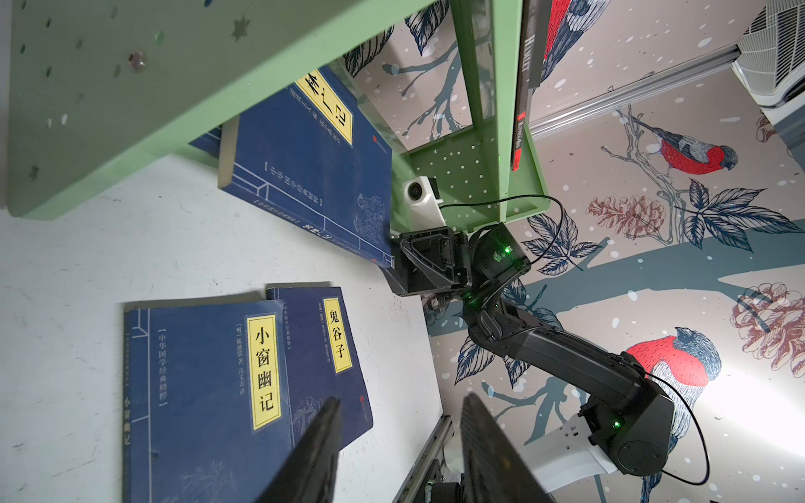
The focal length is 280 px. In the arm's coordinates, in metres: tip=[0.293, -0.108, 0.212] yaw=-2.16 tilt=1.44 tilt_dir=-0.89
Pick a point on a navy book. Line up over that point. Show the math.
Navy book: pixel (306, 156)
Spot straight below the gripper: (56, 466)
Offset right in the picture ≈ -0.027 m (measured in the arm's xy plane; from this camera angle, the point appears right of the landing spot)
Offset up in the picture ≈ 0.156 m
Picture right, in the arm's axes = (cos(yaw), sin(yaw)) = (cos(-2.16), sin(-2.16)) = (-0.556, -0.831)
Picture up, in the arm's axes = (-sin(yaw), cos(yaw)) = (0.831, -0.556)
Move = offset right × picture right + offset up × picture up = -0.027 × (-0.556, -0.831) + 0.156 × (0.831, -0.556) = (0.145, -0.064) m
Target = tip + move = (0.293, -0.108) + (0.145, -0.064) = (0.438, -0.172) m
Distance to move = √(0.145² + (-0.064)²) = 0.158 m
Lined up to begin with (within 0.02 m)? 0.158 ≥ 0.02, so no
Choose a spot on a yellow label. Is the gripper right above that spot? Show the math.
Yellow label: pixel (342, 360)
Spot straight below the gripper: (56, 466)
Offset right in the picture ≈ 0.213 m
Offset up in the picture ≈ 0.135 m
Picture right, in the arm's axes = (cos(yaw), sin(yaw)) = (cos(-2.16), sin(-2.16)) = (-0.556, -0.831)
Picture up, in the arm's axes = (-sin(yaw), cos(yaw)) = (0.831, -0.556)
Move = offset right × picture right + offset up × picture up = 0.213 × (-0.556, -0.831) + 0.135 × (0.831, -0.556) = (-0.006, -0.252) m
Target = tip + move = (0.293, -0.108) + (-0.006, -0.252) = (0.287, -0.360) m
Distance to move = √((-0.006)² + (-0.252)²) = 0.252 m
Lined up (within 0.02 m)? 0.252 ≥ 0.02, so no
